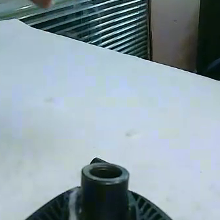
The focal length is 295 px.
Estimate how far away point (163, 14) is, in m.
1.201
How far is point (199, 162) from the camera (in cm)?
31.5
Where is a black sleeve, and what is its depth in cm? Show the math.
Position in the image: (103, 209)
Opposite edges: (75, 207), (127, 212)
Size in pixels = sqrt((127 - 75)^2 + (212 - 207)^2) = 52 px
Physical size ≈ 2.3 cm
Distance from the camera = focal length * physical size / size in pixels = 295 * 2.3 / 52 = 13.0 cm
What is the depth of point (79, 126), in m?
0.361
